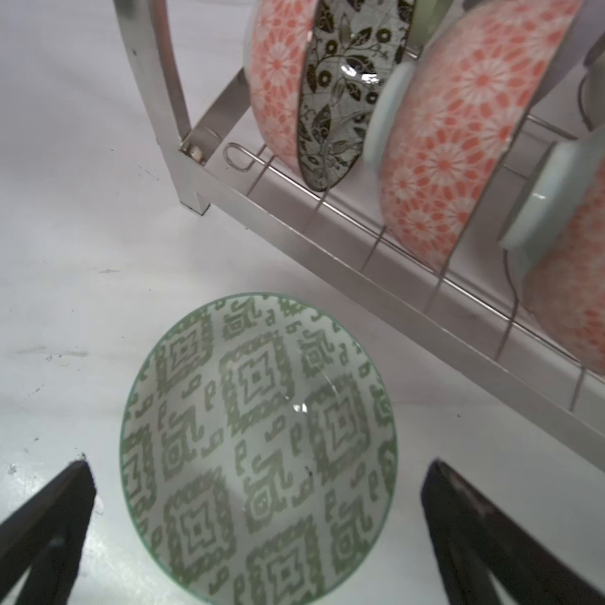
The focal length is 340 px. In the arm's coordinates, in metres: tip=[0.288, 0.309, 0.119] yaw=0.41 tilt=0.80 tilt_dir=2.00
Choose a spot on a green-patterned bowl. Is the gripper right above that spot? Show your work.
Green-patterned bowl: at (258, 446)
Where the gripper would land: (254, 444)
Error right in the picture ≈ 0.002 m
Error up in the picture ≈ -0.001 m
Picture right, in the arm's axes = (cos(yaw), sin(yaw)) = (cos(0.41), sin(0.41)) = (0.917, 0.399)
Picture up, in the arm's axes = (-sin(yaw), cos(yaw)) = (-0.399, 0.917)
Move = error right * picture right + error up * picture up = 0.002 * (0.917, 0.399) + (-0.001) * (-0.399, 0.917) = (0.002, 0.000) m
Target = tip + move = (0.288, 0.309) + (0.002, 0.000) = (0.290, 0.309) m
Distance to move = sqrt(0.002^2 + 0.000^2) = 0.002 m
Lined up (within 0.02 m)? 0.002 < 0.02, so yes
